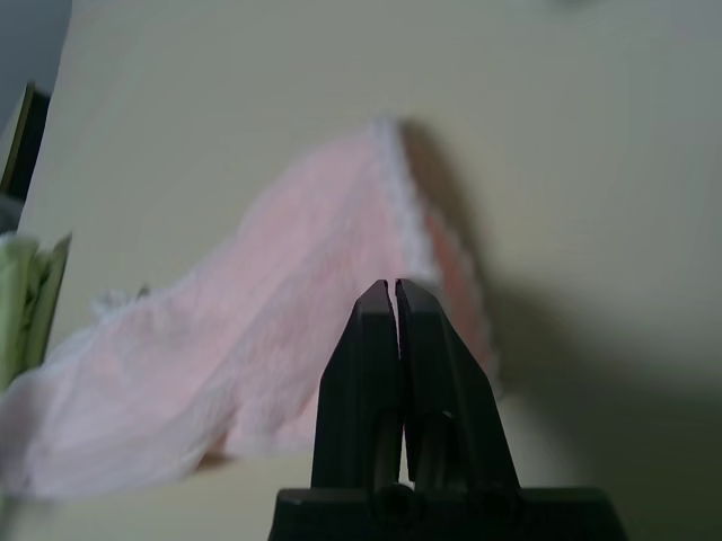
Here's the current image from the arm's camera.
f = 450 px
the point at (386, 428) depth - 83 mm.
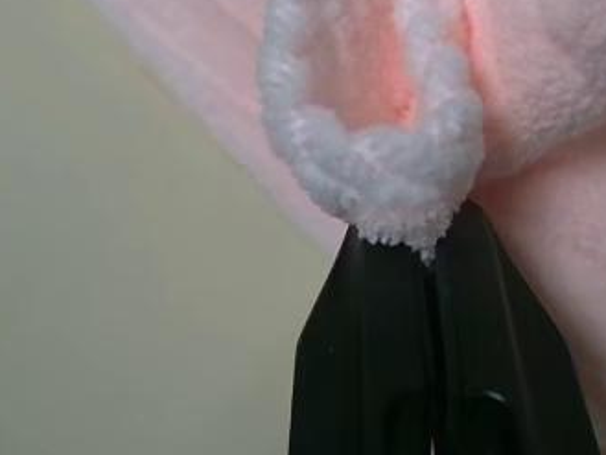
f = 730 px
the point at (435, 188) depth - 113 mm.
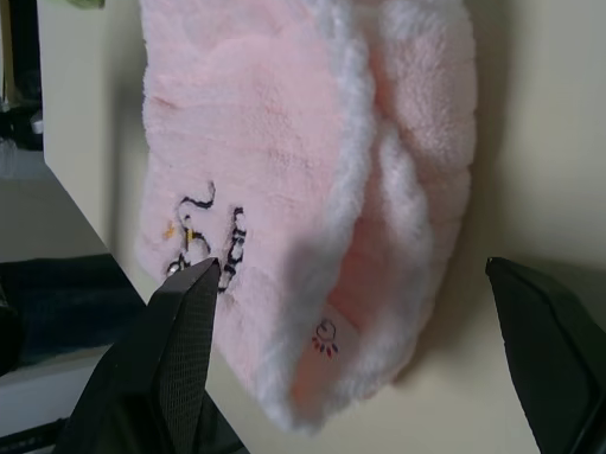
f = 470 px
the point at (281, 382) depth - 131 mm.
